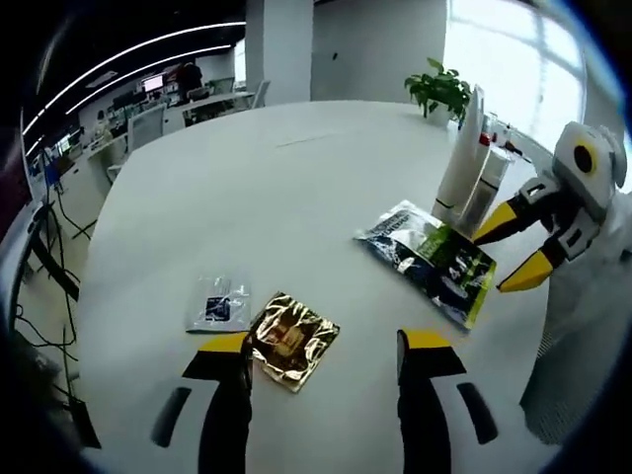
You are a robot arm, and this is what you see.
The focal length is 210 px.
Is the surface at (182,260) in excess of 30 centimetres from the lens? Reply YES or NO.
NO

Is the surface at (493,230) nearer than 30 centimetres to the camera or not? Reply YES or NO.
YES

Which is further into the scene, the surface at (389,79) or the surface at (378,226)?
surface at (389,79)

